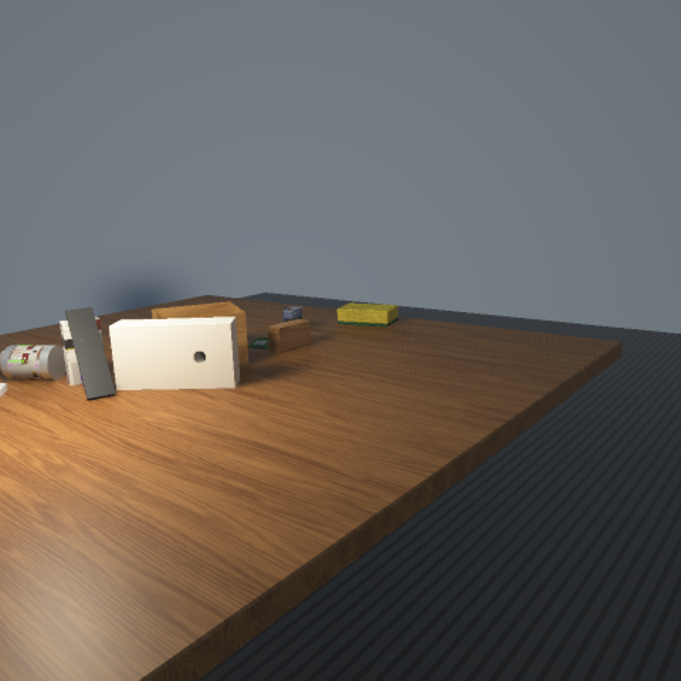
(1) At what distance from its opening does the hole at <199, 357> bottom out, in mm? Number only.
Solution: 37
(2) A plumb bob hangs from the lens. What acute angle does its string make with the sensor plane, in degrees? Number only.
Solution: 14
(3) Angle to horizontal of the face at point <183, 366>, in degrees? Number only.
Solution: 90
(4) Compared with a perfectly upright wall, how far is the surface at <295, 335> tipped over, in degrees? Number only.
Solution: 0
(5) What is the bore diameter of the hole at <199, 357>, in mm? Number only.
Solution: 19
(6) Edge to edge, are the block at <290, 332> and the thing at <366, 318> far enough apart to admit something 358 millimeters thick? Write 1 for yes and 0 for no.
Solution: 0
